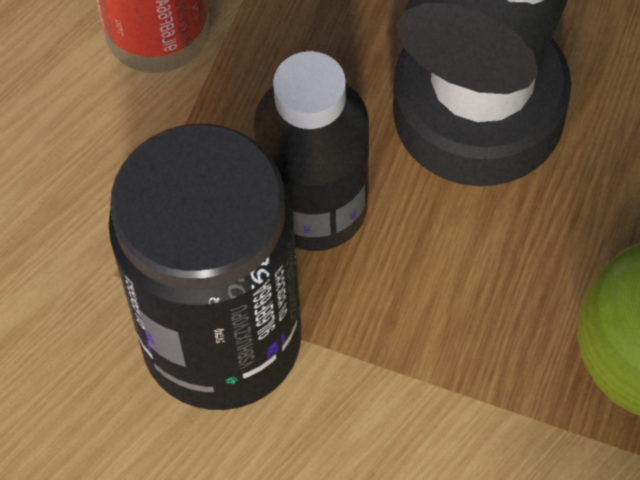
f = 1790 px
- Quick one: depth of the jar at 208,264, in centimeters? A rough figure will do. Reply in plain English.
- Roughly 67 cm from the viewpoint.
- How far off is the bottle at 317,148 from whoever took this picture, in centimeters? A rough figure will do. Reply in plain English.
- About 76 cm from the camera.
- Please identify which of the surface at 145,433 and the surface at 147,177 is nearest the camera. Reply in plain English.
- The surface at 147,177 is nearer the lens.
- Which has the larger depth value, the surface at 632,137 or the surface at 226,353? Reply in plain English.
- The surface at 632,137 is farther.
